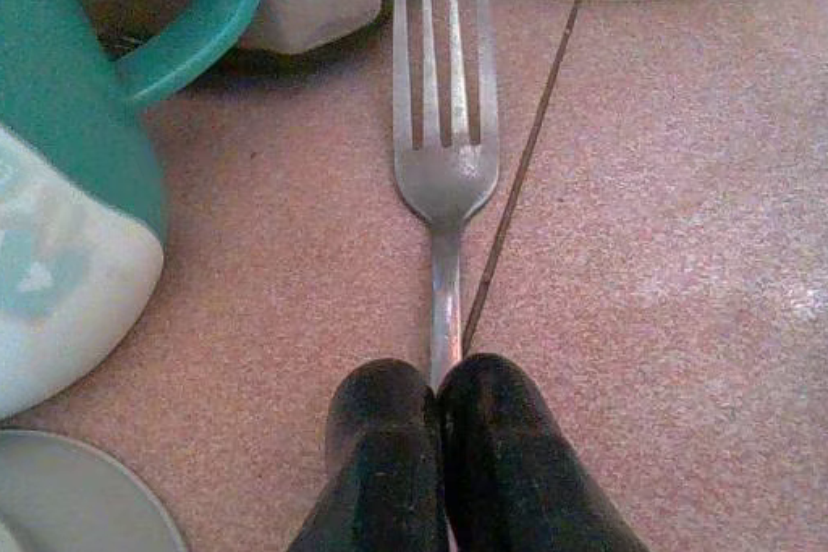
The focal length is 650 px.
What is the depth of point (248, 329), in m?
0.12
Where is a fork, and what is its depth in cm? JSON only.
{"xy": [445, 182], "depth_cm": 13.7}
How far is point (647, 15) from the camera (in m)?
0.16
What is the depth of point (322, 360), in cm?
11.8
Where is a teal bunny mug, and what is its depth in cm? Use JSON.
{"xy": [21, 230], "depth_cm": 8.5}
